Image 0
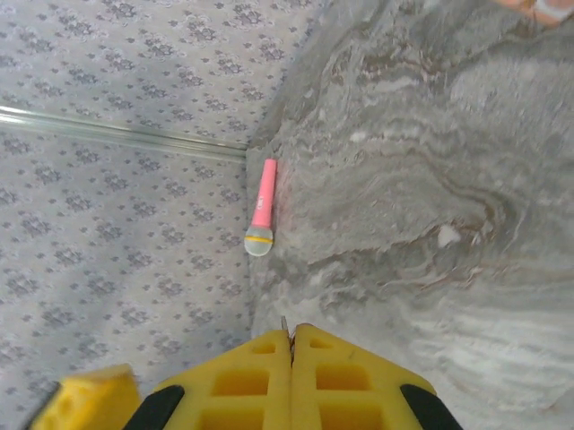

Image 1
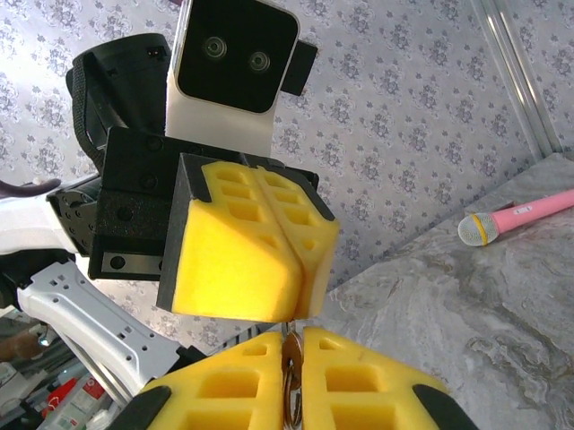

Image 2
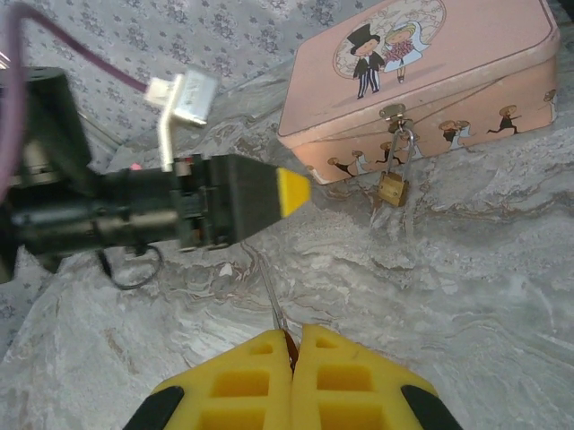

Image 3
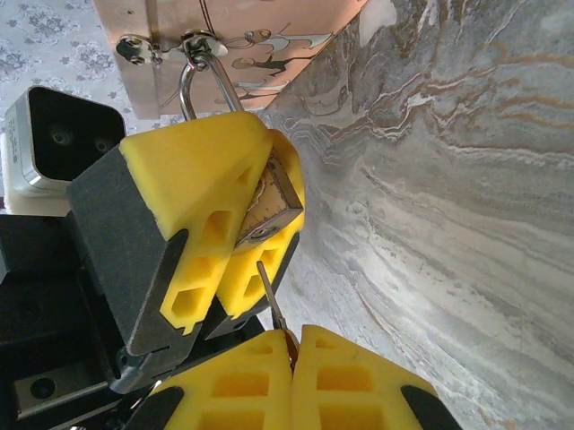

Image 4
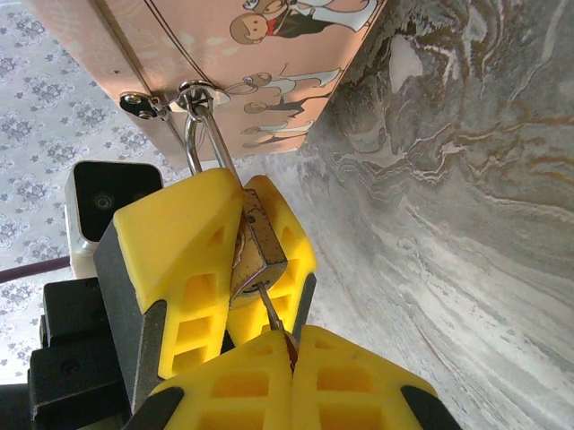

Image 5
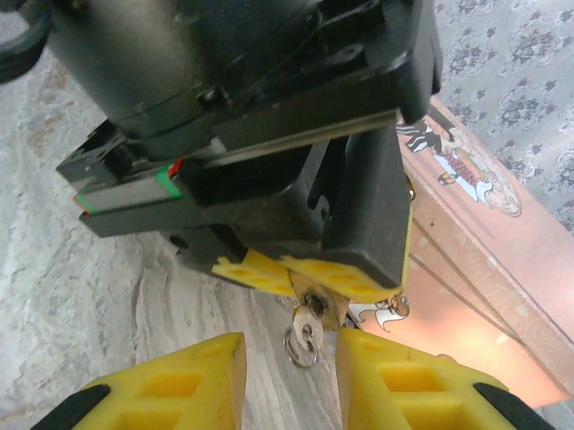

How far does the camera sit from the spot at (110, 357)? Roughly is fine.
~130 millimetres
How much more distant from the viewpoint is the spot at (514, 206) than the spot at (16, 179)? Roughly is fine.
~76 millimetres
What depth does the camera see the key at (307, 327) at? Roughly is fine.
~121 millimetres
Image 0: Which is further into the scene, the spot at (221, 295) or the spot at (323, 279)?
the spot at (221, 295)
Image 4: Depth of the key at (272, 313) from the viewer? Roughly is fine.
~105 millimetres
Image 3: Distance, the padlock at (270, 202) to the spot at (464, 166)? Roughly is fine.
~52 millimetres
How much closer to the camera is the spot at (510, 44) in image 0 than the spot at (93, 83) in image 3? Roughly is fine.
351 millimetres
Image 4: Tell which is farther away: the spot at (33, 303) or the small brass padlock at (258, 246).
the spot at (33, 303)
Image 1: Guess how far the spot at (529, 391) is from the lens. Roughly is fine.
~317 millimetres
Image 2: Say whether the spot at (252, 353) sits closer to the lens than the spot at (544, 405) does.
yes
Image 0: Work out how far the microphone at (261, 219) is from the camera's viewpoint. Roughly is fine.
~629 millimetres
